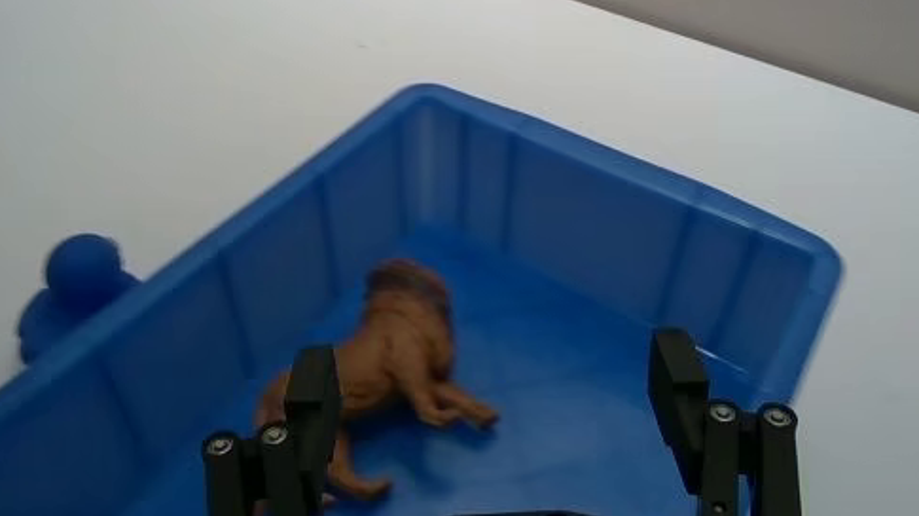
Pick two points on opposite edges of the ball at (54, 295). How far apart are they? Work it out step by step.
Real size ≈ 4.5 cm
Edge pixels: (17, 323), (118, 249)
Apparent size = √((118 − 17)² + (323 − 249)²) = 125 px
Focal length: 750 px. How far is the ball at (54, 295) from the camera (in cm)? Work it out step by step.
Depth = focal length × real size / apparent size = 750 × 4.5 / 125 = 27.0 cm
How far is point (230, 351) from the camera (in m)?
0.262
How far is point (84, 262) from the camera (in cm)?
27.8
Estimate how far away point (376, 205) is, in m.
0.311
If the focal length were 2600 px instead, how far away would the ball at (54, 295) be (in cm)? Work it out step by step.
Depth = focal length × real size / apparent size = 2600 × 4.5 / 125 = 93.6 cm
